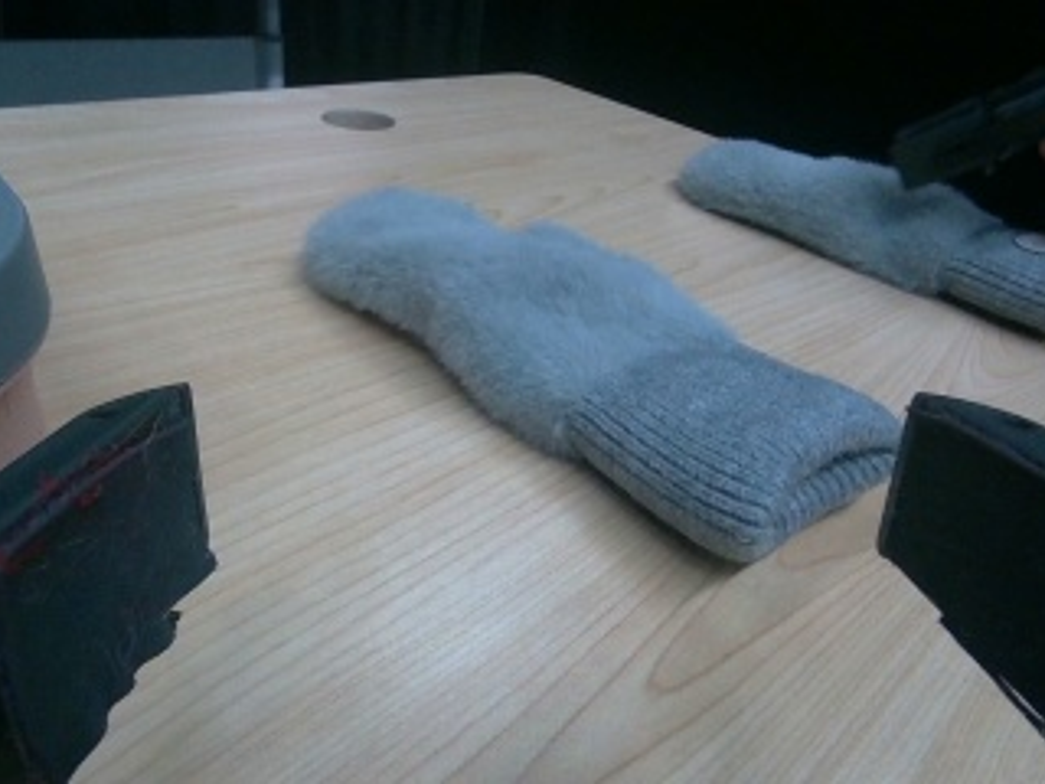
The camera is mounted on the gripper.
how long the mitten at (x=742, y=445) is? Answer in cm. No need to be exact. About 21 cm.
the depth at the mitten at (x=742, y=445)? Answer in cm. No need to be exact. About 18 cm.
